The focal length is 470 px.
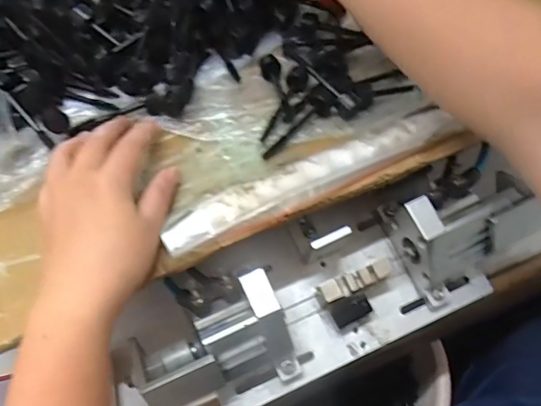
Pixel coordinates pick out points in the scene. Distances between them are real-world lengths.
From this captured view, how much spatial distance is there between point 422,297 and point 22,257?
0.34m

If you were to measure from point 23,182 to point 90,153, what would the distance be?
0.206ft

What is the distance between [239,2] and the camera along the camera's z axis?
470mm

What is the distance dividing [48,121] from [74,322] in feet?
0.61

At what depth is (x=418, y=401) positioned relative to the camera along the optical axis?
0.62 meters

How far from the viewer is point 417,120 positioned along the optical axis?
15.57 inches

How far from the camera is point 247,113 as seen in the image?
414mm

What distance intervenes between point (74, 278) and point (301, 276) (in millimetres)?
211

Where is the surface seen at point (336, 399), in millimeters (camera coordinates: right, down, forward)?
(86, 255, 582)

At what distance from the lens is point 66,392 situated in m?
0.27

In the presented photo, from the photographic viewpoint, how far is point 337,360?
1.359 feet

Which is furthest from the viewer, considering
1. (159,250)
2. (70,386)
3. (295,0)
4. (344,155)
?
(295,0)

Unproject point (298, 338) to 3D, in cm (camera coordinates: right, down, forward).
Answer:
(2.6, 12.5, 41.8)

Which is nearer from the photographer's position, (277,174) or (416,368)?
(277,174)

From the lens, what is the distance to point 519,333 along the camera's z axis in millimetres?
589

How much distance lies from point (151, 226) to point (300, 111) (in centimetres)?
16.5

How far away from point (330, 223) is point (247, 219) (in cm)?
12.8

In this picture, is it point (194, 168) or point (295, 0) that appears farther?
point (295, 0)

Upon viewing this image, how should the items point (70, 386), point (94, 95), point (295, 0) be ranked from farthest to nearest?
point (295, 0) > point (94, 95) > point (70, 386)

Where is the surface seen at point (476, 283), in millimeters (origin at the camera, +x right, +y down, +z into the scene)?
(199, 78, 445)

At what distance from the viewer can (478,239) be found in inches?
16.28

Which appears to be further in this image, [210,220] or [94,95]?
[94,95]

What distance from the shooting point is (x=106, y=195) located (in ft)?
1.06
